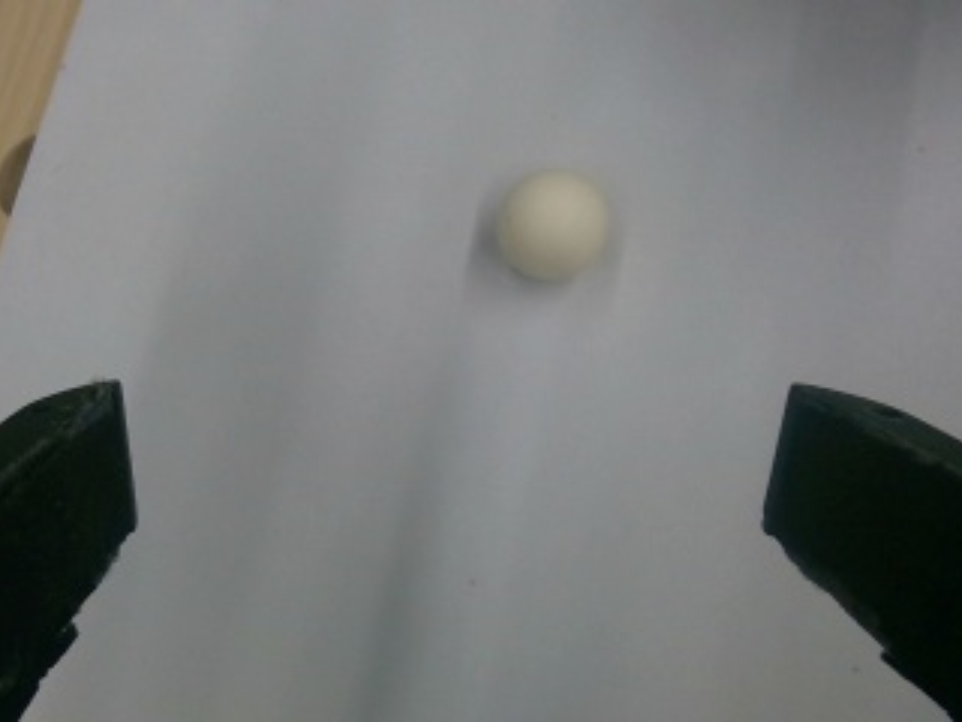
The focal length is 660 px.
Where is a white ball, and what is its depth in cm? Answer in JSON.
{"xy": [551, 224], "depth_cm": 22.5}
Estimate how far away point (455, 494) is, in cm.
24.8
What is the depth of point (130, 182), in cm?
30.5
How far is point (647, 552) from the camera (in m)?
0.23
